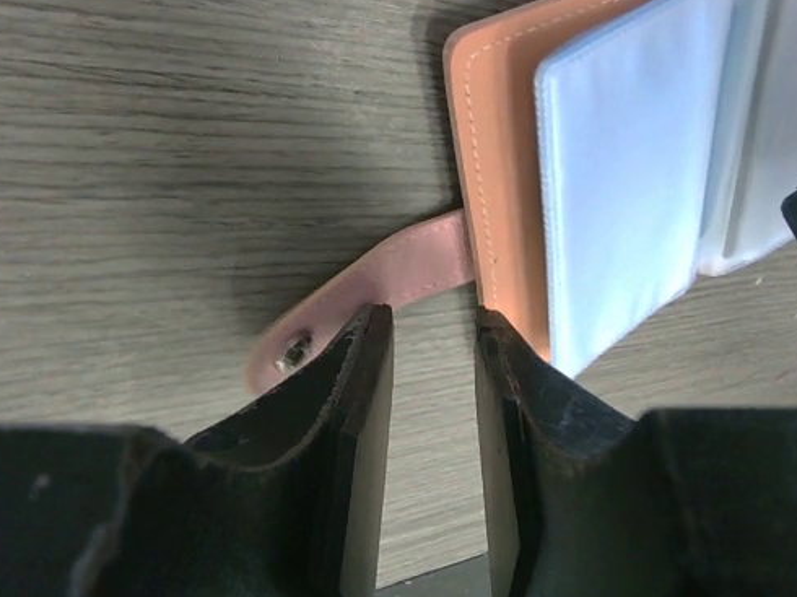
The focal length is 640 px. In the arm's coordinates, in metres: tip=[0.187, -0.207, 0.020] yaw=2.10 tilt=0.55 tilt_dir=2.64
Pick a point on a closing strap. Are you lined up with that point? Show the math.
Closing strap: pixel (423, 261)
Spot straight below the gripper: (418, 302)
Gap right in the picture ≈ 0.001 m
Gap up in the picture ≈ 0.012 m
Picture right, in the arm's axes = (cos(yaw), sin(yaw)) = (cos(2.10), sin(2.10)) = (-0.505, 0.863)
Picture up, in the arm's axes = (-sin(yaw), cos(yaw)) = (-0.863, -0.505)
Move = gap right · picture right + gap up · picture up = 0.001 · (-0.505, 0.863) + 0.012 · (-0.863, -0.505) = (-0.011, -0.005) m
New position = tip + move = (0.187, -0.207) + (-0.011, -0.005) = (0.176, -0.212) m
Length of the move = √((-0.011)² + (-0.005)²) = 0.012 m
Lined up (within 0.02 m)? 0.012 < 0.02, so yes
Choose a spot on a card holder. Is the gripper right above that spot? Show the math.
Card holder: pixel (757, 82)
Spot straight below the gripper: (418, 302)
Gap right in the picture ≈ 0.087 m
Gap up in the picture ≈ 0.044 m
Picture right, in the arm's axes = (cos(yaw), sin(yaw)) = (cos(2.10), sin(2.10)) = (-0.505, 0.863)
Picture up, in the arm's axes = (-sin(yaw), cos(yaw)) = (-0.863, -0.505)
Move = gap right · picture right + gap up · picture up = 0.087 · (-0.505, 0.863) + 0.044 · (-0.863, -0.505) = (-0.082, 0.053) m
New position = tip + move = (0.187, -0.207) + (-0.082, 0.053) = (0.105, -0.154) m
Length of the move = √((-0.082)² + 0.053²) = 0.098 m
Lined up (within 0.02 m)? 0.098 ≥ 0.02, so no
